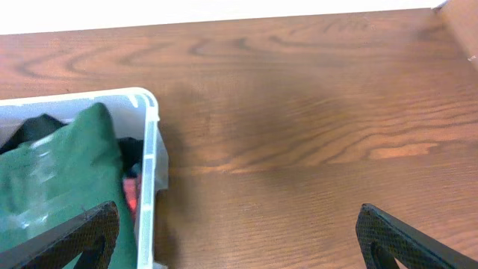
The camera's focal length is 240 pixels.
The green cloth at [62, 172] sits 20 centimetres from the gripper's fingertips.
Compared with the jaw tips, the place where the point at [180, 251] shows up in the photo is lower.
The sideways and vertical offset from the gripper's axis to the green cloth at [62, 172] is 16 centimetres to the left and 5 centimetres down.
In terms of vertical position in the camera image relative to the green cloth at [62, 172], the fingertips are further down.
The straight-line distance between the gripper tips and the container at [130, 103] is 24 centimetres.
